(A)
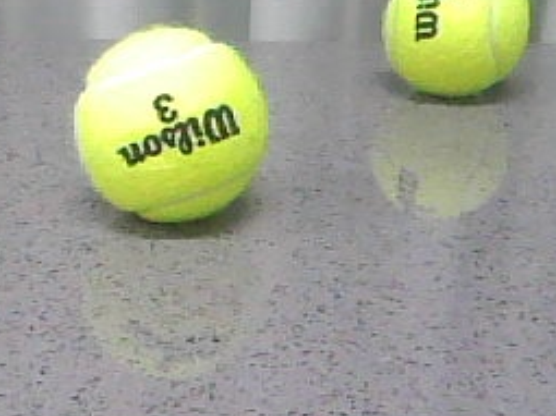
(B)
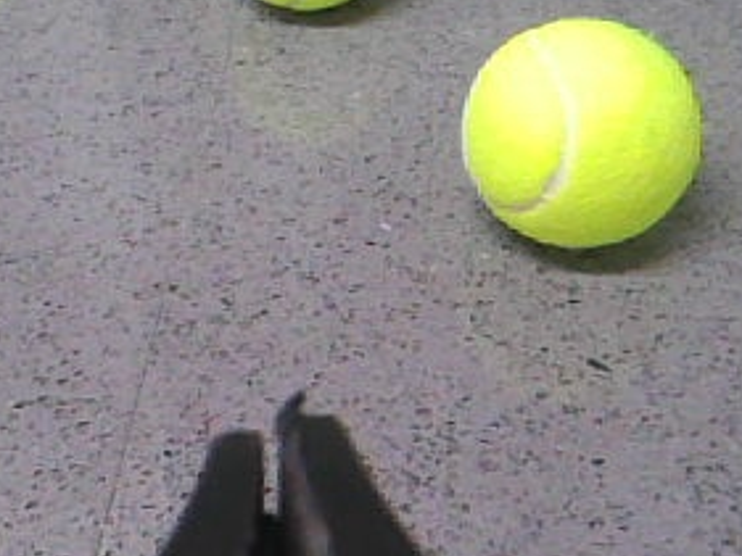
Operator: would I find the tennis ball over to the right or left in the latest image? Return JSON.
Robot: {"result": "right"}
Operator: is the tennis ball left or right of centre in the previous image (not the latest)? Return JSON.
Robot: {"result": "left"}
